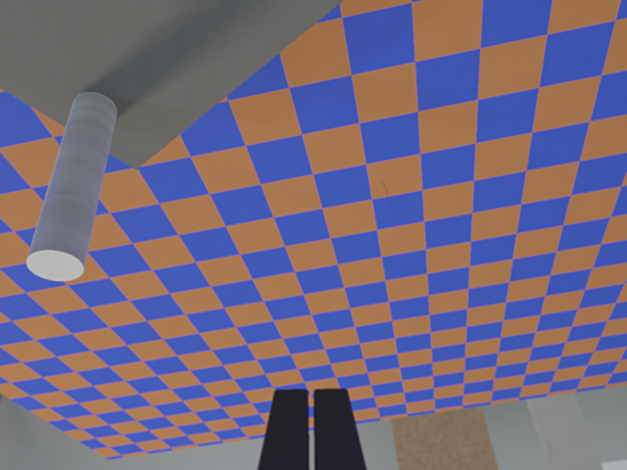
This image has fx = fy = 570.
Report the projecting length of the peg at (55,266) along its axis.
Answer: 52mm.
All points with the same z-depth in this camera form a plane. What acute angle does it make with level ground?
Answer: 52 deg.
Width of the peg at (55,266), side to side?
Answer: 11mm.
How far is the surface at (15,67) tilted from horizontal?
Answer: 0 deg.
